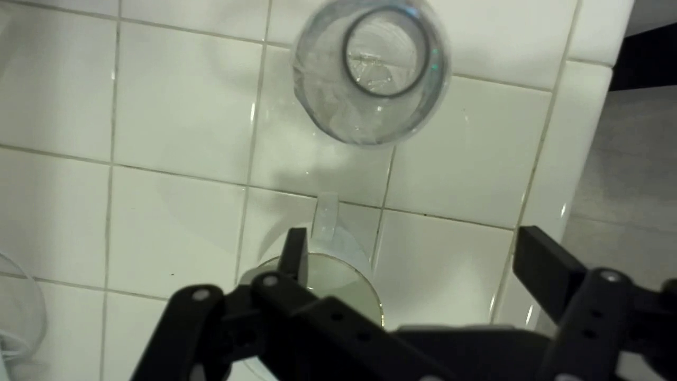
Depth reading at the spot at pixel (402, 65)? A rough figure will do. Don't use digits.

Twenty-nine centimetres

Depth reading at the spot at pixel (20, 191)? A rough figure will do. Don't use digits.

Thirty-two centimetres

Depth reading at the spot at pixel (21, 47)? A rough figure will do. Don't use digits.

Thirty centimetres

